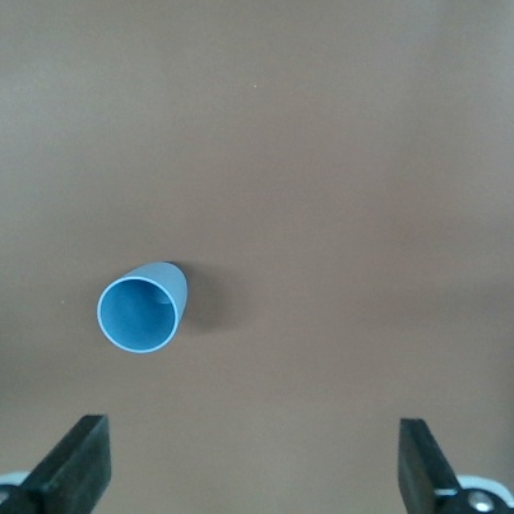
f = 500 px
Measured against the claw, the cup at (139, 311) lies left.
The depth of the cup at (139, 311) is 21.1 inches.
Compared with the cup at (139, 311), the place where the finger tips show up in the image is lower.
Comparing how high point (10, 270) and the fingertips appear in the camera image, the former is higher.
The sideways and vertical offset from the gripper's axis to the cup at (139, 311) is 5.9 inches to the left and 2.0 inches down.
